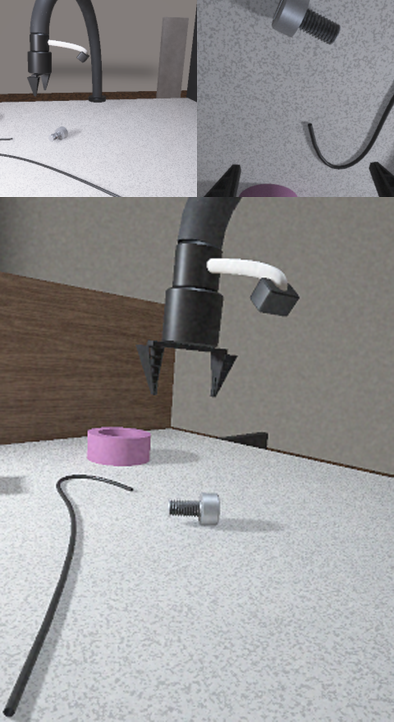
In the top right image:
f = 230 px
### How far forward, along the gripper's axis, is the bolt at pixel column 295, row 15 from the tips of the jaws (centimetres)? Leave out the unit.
10.4

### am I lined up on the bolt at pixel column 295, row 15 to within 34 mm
No.

